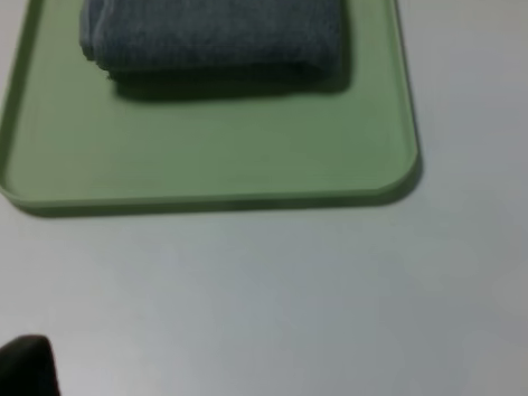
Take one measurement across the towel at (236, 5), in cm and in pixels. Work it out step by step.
Physical span ≈ 17.4 cm
Edge pixels: (83, 5), (340, 5)
Apparent span = 340 − 83 = 257 px
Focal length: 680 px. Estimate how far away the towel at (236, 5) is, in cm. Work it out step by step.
Depth = focal length × physical span ÷ apparent span = 680 × 17.4 ÷ 257 = 46.0 cm
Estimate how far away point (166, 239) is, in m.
0.405
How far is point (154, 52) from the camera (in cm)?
43.1
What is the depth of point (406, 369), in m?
0.361
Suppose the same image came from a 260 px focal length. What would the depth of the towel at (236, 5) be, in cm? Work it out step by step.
Depth = focal length × physical span ÷ apparent span = 260 × 17.4 ÷ 257 = 17.6 cm
